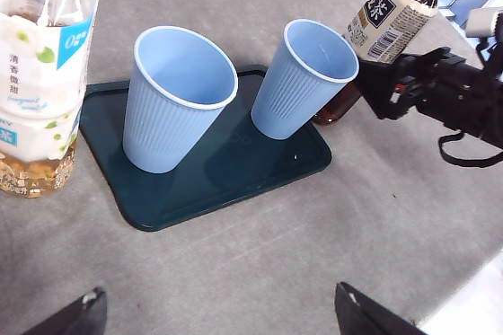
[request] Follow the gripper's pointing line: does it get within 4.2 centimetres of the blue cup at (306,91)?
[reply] no
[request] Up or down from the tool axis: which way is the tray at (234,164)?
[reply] To aim directly at the tray at (234,164), the end effector must shift, in its own frame, down.
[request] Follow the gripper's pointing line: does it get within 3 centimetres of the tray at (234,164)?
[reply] no
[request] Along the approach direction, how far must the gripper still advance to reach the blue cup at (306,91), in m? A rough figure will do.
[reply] 0.31 metres along the approach axis.
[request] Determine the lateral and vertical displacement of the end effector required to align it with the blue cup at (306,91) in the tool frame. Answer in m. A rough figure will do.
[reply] You'd move 0.08 metres to the right and 0.03 metres up.
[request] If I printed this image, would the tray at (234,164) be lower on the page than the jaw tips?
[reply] No.
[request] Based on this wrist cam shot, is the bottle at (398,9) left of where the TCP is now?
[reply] no
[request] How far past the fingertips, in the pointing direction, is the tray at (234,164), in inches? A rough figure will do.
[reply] Roughly 12 inches ahead of the tips.
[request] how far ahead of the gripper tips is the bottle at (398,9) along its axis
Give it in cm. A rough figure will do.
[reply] Looks like 33 centimetres.
